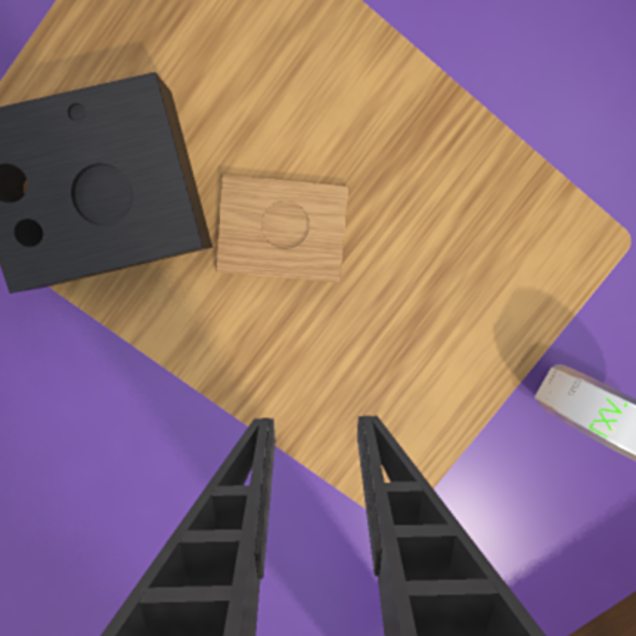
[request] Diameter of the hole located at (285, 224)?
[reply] 4 centimeters
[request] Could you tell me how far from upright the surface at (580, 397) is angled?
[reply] 29°
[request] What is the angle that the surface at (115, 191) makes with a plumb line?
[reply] 90°
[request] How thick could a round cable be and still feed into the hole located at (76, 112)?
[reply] 1 centimeter
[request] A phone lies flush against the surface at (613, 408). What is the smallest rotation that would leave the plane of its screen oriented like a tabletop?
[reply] 36°
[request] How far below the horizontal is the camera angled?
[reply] 80°
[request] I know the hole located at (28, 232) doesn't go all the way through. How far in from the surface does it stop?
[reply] 3 centimeters
